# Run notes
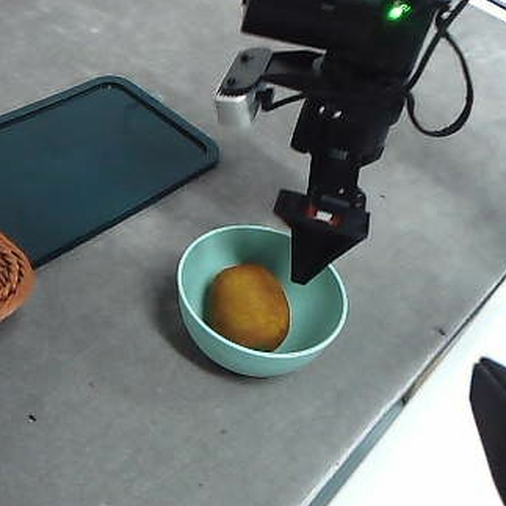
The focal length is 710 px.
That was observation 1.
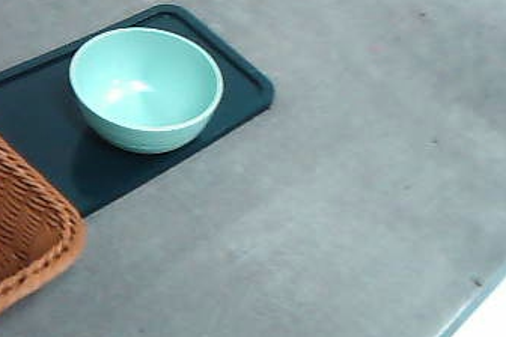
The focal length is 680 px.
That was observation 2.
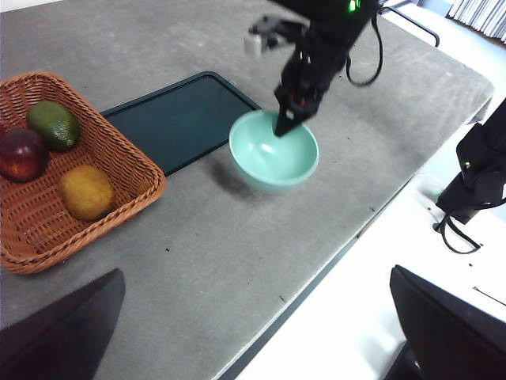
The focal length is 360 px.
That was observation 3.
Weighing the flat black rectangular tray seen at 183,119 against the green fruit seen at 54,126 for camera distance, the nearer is the green fruit.
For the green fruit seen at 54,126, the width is 1.9 in.
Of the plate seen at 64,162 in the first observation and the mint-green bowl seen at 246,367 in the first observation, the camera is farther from the plate.
